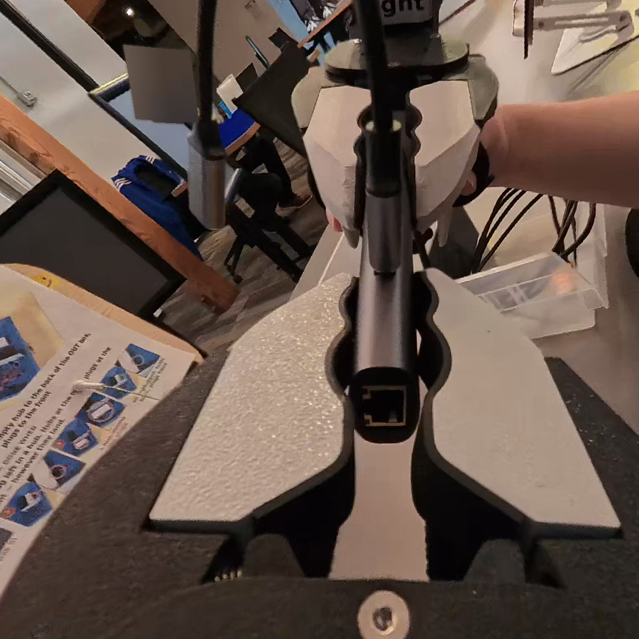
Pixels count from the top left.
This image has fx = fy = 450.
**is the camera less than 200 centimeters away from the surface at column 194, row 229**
No

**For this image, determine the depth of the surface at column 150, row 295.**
Approximately 104.6 centimeters

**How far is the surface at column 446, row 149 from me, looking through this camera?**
Approximately 15.5 centimeters

